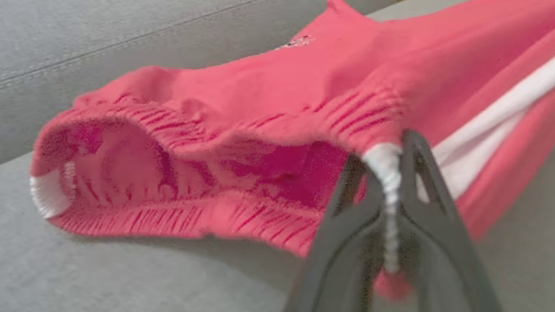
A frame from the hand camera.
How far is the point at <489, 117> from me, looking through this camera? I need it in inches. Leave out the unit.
5.2
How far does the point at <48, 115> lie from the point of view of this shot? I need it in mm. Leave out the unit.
412
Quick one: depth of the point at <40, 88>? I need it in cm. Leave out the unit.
40.9
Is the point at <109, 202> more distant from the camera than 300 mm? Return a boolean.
False
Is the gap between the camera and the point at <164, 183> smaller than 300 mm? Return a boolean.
True
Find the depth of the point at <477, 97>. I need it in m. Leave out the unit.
0.138
